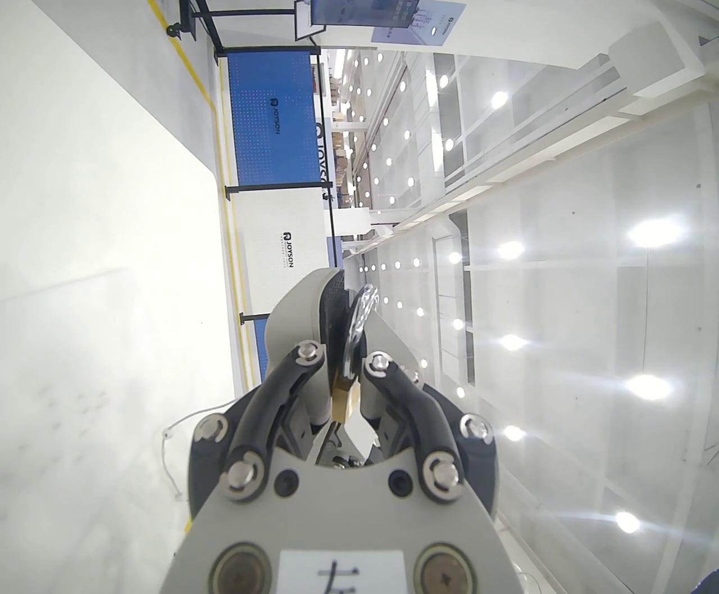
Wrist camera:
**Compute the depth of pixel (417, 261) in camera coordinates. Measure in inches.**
I'd say 345.4 inches.

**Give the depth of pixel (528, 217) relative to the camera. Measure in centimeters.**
Its depth is about 539.9 centimeters.

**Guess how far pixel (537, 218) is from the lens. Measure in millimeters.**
The camera is 5221 millimeters from pixel (537, 218).

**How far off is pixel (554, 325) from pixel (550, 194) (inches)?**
It comes to 100.3 inches.

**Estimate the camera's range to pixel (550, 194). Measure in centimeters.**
491.7 centimeters from the camera.

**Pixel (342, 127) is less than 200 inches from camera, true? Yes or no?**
no

